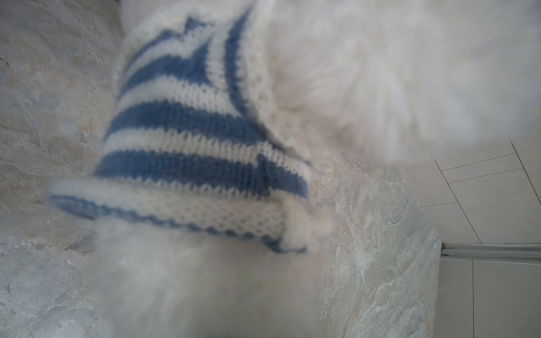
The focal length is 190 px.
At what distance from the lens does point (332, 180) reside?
36.9 cm

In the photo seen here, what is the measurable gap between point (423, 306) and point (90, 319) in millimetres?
610

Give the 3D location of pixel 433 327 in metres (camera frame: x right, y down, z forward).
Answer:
(0.442, 0.345, 0.483)

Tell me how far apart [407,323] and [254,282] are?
508mm

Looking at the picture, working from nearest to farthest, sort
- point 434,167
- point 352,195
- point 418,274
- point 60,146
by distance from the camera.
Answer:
point 60,146 → point 352,195 → point 418,274 → point 434,167

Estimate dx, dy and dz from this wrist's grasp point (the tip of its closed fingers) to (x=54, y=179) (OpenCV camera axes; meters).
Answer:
(-0.184, -0.053, 0.076)

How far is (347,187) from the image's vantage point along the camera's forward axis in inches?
15.36

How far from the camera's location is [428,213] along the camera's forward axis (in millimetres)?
569

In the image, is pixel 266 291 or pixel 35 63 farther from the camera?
pixel 35 63

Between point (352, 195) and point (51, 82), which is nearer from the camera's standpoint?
point (51, 82)

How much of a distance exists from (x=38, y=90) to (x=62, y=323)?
195 mm

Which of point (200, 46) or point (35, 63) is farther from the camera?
point (35, 63)

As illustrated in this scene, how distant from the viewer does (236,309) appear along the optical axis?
6.2 centimetres

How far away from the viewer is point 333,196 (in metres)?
0.36

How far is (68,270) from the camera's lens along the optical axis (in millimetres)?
162

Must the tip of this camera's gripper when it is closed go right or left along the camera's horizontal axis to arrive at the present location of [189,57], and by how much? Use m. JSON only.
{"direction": "left", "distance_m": 0.021}

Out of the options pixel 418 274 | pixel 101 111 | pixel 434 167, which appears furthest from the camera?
pixel 434 167

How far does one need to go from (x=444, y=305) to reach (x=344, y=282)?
0.42m

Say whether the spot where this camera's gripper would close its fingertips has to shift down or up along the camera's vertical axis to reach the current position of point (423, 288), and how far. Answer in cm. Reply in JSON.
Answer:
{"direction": "down", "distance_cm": 18.6}

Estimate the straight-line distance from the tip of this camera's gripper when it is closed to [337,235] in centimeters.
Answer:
28.7

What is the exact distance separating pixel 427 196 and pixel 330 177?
0.39m

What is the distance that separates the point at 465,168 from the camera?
0.46 m

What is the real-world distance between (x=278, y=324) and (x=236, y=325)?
14mm

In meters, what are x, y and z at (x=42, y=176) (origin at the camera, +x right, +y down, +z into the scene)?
(-0.192, -0.005, 0.167)

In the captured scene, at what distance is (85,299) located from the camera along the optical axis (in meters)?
0.16

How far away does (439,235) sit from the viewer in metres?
0.57

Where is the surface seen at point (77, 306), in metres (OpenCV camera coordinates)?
(-0.155, 0.098, 0.161)
